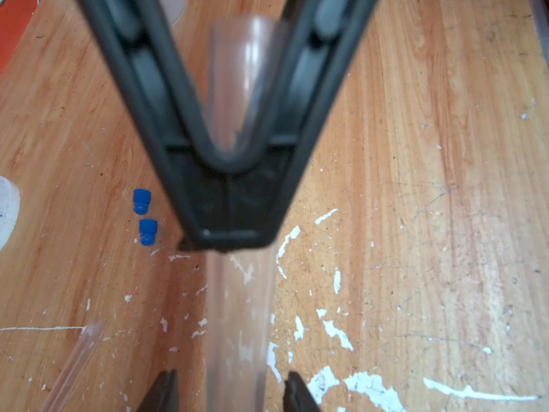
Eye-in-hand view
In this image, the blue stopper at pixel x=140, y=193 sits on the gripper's left.
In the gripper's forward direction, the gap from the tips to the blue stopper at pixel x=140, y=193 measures 194 mm.
